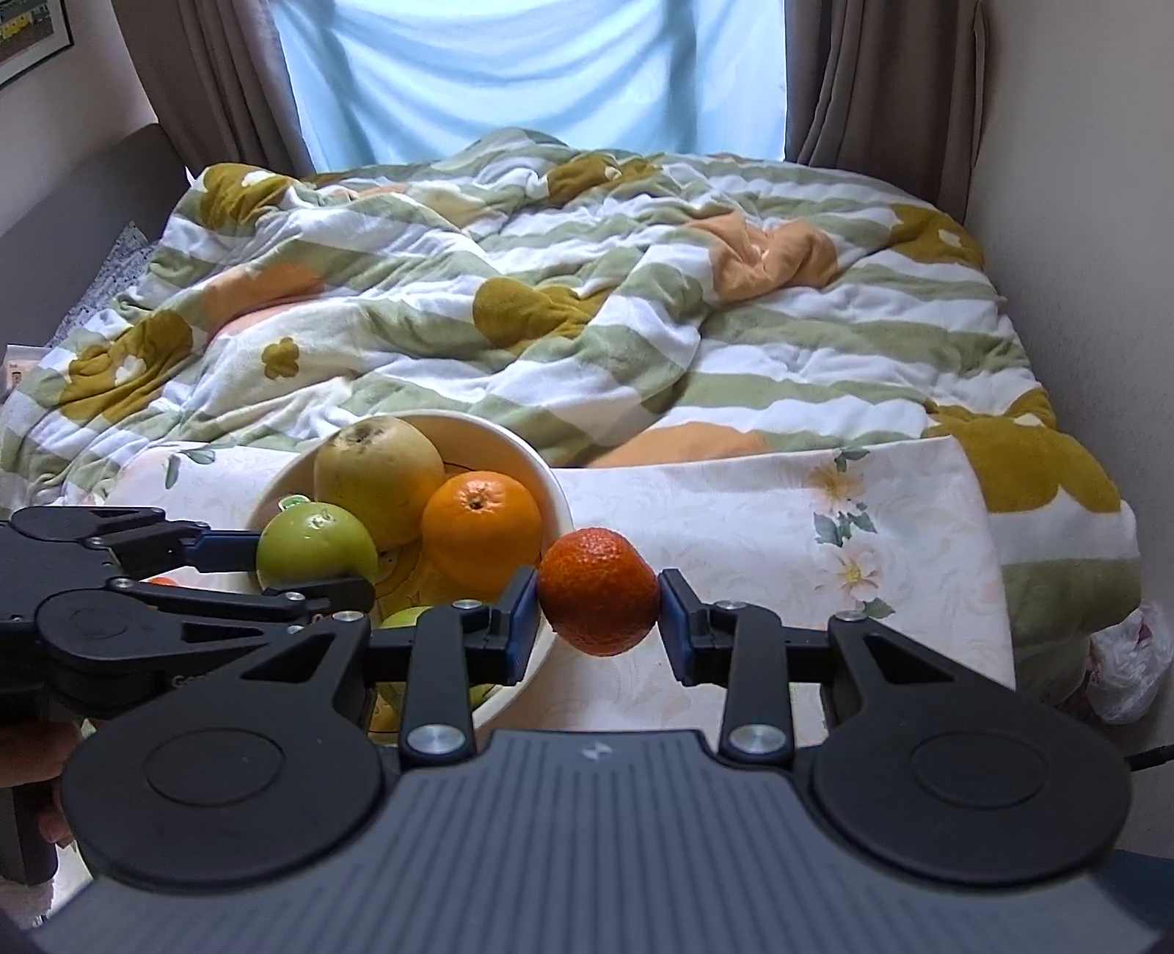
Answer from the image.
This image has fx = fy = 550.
I'd like to know the width of the small bumpy dark-orange mandarin. [cm]

2.8

What's the range from the camera to the small bumpy dark-orange mandarin? [cm]

12.2

